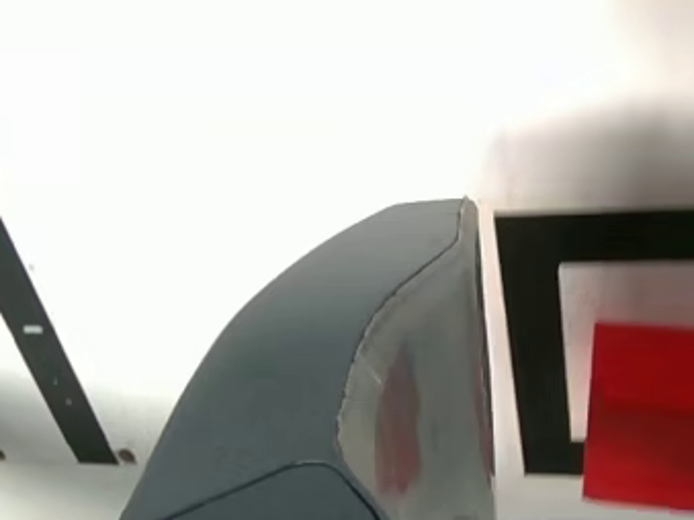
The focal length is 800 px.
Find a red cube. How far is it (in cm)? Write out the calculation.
Position in the image: (662, 412)
Edge pixels: (654, 506), (669, 329)
Apparent size = √((669 − 654)² + (506 − 329)²) = 178 px
True size ≈ 5.3 cm
Depth = focal length × true size ÷ apparent size = 800 × 5.3 ÷ 178 = 23.8 cm
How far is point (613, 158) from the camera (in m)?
0.223
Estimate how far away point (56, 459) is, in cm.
33.5
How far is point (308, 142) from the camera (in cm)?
23.7
